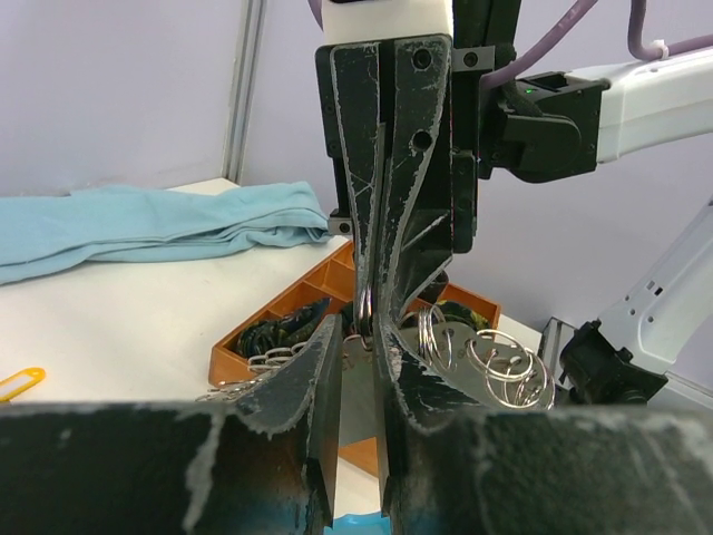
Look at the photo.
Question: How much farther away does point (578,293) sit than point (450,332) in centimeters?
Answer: about 57.0 cm

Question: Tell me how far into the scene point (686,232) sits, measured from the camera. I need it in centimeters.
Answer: about 39.0 cm

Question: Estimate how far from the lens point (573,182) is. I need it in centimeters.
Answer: about 68.3 cm

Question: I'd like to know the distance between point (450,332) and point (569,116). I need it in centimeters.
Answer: about 18.3 cm

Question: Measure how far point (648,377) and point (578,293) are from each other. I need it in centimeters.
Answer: about 34.8 cm

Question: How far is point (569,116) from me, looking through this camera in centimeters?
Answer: about 26.9 cm

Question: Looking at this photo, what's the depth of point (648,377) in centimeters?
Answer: about 40.7 cm

